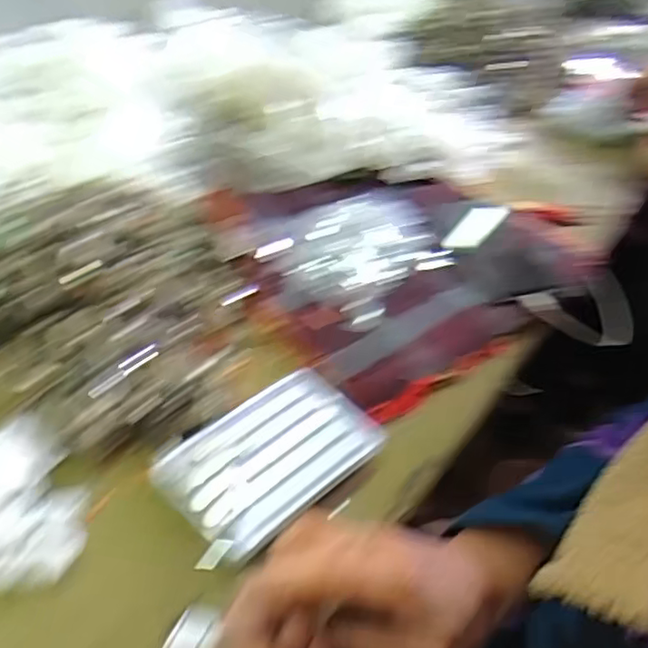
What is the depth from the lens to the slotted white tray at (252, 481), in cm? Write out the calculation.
Edges: (198, 563), (385, 437)
True size parallel to the image plane ≈ 16.2 cm
Size in pixels = sqrt((385 - 198)^2 + (563 - 437)^2) = 225 px
Focal length ≈ 630 px
Distance from the camera = focal length * true size / size in pixels = 630 * 16.2 / 225 = 45.4 cm
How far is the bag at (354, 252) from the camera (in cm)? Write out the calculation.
Edges: (279, 262), (449, 263)
True size parallel to the image plane ≈ 17.5 cm
Size in pixels = sqrt((449 - 279)^2 + (263 - 262)^2) = 170 px
Distance from the camera = focal length * true size / size in pixels = 630 * 17.5 / 170 = 64.9 cm
